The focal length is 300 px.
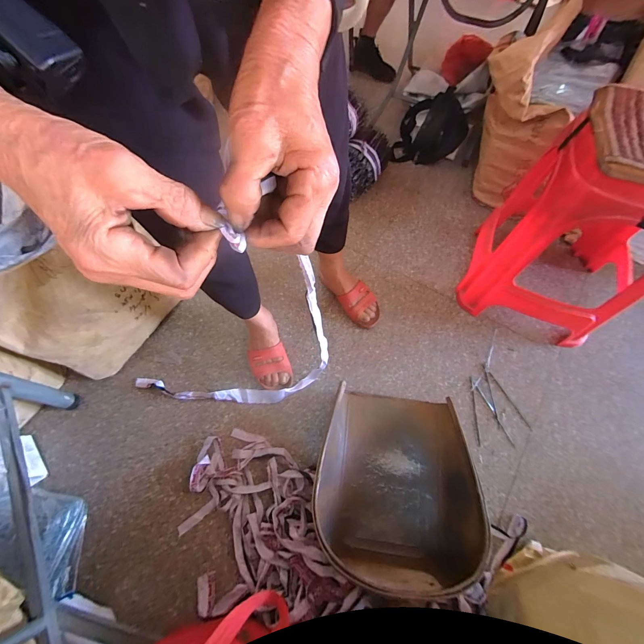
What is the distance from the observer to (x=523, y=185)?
0.851 metres

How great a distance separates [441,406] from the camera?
756 millimetres

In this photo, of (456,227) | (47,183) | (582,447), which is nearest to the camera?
(47,183)

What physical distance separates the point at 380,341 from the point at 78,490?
827 mm

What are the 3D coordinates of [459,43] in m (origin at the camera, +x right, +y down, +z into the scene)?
(0.497, -1.003, 1.090)

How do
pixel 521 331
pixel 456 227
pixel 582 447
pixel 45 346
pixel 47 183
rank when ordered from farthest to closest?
pixel 456 227, pixel 521 331, pixel 582 447, pixel 45 346, pixel 47 183

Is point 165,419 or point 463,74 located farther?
point 463,74

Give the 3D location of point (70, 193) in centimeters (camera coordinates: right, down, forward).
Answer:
(-12.4, -6.4, 14.9)

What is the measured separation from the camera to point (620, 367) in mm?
806

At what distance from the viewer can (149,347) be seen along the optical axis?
85.6cm

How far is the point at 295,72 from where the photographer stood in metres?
0.171

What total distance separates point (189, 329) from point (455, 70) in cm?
134.3

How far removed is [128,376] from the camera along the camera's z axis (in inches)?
32.42

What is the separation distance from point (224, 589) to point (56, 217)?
78.1 cm

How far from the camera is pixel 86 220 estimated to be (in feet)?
0.497

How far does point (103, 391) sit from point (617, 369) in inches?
54.28

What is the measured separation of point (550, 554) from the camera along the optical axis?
641 mm

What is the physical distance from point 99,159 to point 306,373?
714 mm

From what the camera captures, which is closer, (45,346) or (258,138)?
(258,138)

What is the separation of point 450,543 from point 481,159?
3.571 ft

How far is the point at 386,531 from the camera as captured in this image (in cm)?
68.0

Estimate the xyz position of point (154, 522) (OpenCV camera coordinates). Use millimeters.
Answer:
(-379, 454, 684)

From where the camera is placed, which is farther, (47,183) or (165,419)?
(165,419)
